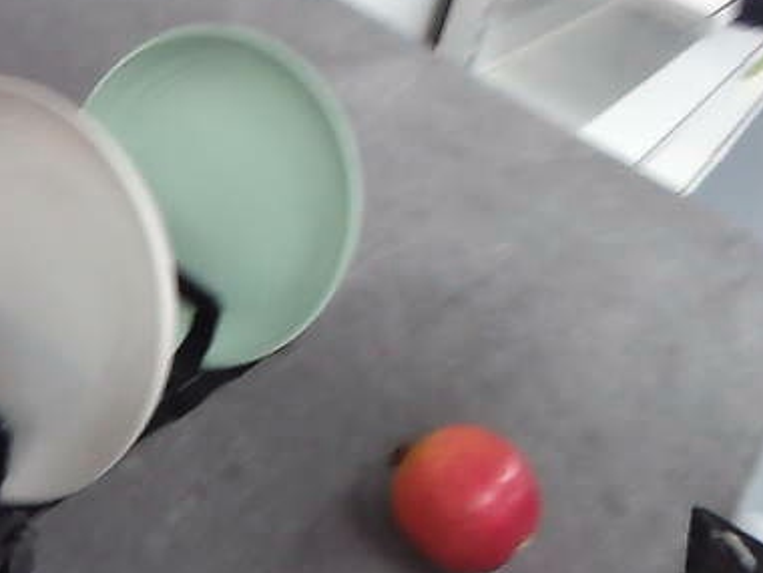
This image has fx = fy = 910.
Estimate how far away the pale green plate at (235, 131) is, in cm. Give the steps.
Actual size: about 18.9 cm
Edges: (178, 31), (312, 320)
Size in the image = sqrt((312 - 178)^2 + (320 - 31)^2) = 319 px
Distance = focal length * actual size / size in the image = 910 * 18.9 / 319 = 53.9 cm
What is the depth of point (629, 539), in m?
0.584
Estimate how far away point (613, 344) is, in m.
0.731
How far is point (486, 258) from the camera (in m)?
0.770
